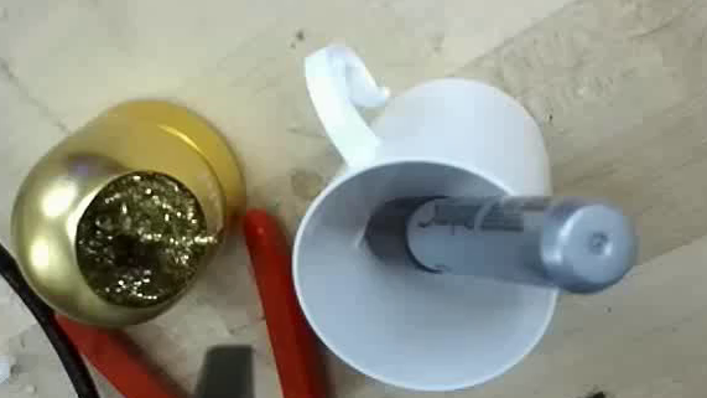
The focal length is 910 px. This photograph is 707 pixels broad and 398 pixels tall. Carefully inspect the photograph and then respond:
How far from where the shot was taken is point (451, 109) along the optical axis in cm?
27.9

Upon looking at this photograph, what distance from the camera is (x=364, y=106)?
0.289 meters

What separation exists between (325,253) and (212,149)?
0.084 meters

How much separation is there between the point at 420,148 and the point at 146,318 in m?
0.119

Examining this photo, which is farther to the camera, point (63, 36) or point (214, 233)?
point (63, 36)

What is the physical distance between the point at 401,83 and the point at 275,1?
0.165 feet

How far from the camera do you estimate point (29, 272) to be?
288 mm

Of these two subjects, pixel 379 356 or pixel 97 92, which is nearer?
pixel 379 356

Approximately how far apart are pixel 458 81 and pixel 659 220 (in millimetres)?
85

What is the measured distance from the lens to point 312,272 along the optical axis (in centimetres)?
25.4

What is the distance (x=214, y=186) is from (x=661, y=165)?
5.95 inches

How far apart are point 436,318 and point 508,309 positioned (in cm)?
2.1

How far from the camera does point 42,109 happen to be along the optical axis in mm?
340

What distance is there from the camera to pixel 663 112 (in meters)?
0.304

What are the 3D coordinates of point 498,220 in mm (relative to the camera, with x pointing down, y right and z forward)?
(5, 33, 210)

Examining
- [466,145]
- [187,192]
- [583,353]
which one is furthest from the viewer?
[583,353]

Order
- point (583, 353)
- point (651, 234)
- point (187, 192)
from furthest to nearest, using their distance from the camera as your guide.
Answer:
point (583, 353)
point (651, 234)
point (187, 192)

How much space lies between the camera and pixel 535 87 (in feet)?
1.009

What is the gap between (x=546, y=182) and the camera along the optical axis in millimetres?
296

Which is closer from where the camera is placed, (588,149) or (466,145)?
(466,145)

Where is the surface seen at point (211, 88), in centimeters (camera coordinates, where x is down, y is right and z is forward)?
(-3.9, -5.1, 32.6)

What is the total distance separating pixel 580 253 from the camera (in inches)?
7.22

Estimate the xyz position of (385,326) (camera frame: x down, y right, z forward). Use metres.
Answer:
(0.037, 0.009, 0.262)
